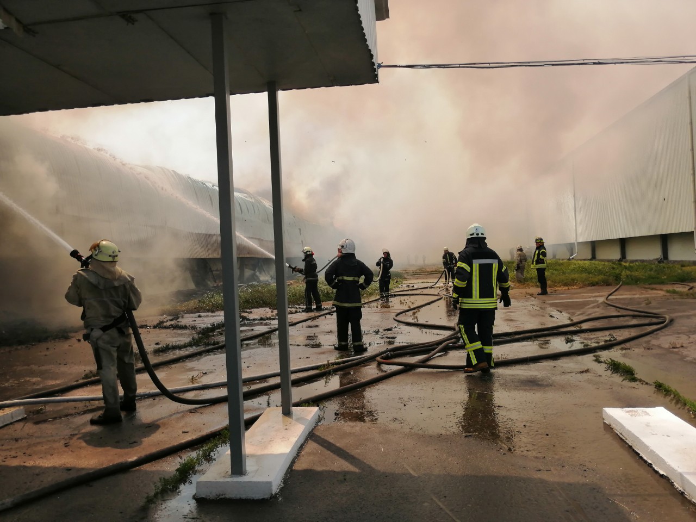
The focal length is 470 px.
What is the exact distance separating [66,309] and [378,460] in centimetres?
1208

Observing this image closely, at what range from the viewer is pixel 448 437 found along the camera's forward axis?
3.73m

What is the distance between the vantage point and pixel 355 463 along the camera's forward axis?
3285 millimetres

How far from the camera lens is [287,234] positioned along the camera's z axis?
3878 centimetres

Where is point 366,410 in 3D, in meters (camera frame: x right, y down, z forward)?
(0.18, 1.45, 4.57)

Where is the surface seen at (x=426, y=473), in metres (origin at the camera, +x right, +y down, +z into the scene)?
(0.51, 1.40, 3.09)

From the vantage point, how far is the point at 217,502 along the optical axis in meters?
2.82

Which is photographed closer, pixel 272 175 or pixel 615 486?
pixel 615 486

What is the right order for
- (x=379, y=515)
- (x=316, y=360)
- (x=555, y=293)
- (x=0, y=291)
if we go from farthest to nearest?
(x=555, y=293) > (x=0, y=291) > (x=316, y=360) > (x=379, y=515)

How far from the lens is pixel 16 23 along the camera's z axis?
277cm

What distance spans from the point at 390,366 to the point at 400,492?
351cm

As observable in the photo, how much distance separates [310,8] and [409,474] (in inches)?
118

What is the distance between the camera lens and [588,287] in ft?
54.3

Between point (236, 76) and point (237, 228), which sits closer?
point (236, 76)

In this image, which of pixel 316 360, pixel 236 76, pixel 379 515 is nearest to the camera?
pixel 379 515

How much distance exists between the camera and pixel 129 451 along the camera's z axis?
383 centimetres

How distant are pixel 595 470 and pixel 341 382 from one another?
3120mm

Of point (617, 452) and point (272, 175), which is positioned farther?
point (272, 175)

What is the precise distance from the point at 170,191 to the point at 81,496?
18.7m

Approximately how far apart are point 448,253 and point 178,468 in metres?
16.5

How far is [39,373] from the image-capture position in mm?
6754

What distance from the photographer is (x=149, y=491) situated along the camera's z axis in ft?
9.87

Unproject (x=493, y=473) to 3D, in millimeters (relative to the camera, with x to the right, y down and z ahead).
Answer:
(947, 1386, 3053)
